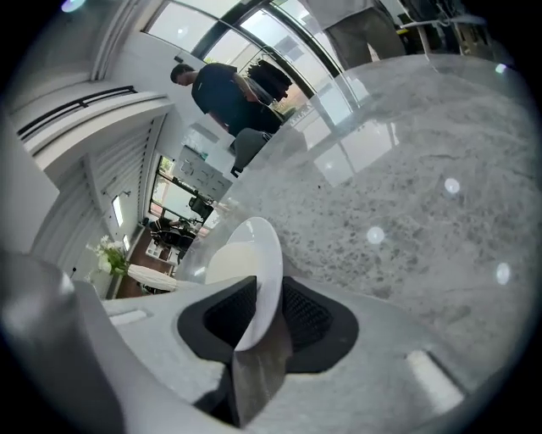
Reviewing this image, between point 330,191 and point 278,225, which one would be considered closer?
point 330,191

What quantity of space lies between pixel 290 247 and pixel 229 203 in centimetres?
27.5

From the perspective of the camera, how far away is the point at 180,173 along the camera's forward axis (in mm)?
2681

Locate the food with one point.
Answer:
[224, 263]

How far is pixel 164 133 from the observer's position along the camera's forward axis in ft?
7.487

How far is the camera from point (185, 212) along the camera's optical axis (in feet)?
14.400

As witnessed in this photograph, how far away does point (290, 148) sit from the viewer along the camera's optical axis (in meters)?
0.227

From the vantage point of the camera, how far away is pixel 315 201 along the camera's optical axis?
124mm

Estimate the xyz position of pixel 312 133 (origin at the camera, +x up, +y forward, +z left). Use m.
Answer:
(0.142, 0.190, -0.076)

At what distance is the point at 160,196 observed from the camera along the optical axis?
380.7 centimetres

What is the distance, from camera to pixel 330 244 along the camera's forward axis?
9.3cm

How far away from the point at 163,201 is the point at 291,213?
5510mm

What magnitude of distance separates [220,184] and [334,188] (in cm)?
322.2

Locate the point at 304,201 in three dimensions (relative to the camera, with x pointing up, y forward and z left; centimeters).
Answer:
(1.7, 13.6, -3.9)

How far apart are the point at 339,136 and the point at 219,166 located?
9.423ft

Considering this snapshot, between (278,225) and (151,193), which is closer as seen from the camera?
(278,225)

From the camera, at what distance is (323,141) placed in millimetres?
157
